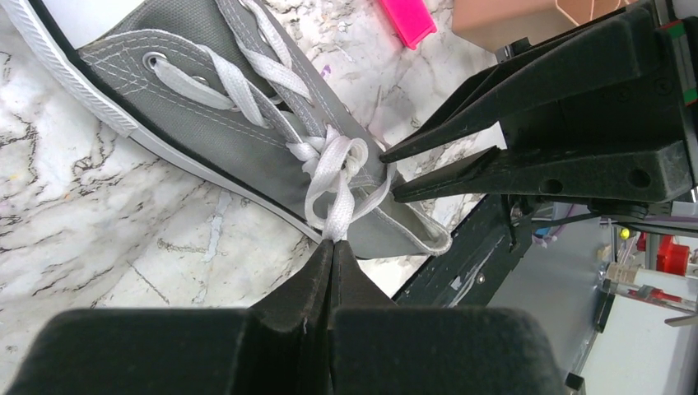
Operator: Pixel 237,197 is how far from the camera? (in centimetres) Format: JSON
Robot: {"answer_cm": 20.7}
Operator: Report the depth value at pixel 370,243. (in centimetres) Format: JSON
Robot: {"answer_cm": 22.9}
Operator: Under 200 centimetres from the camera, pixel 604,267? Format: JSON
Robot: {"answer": true}
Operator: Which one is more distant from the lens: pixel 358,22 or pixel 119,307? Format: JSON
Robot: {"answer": "pixel 358,22"}
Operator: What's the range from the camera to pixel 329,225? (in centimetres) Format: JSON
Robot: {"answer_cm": 14.3}
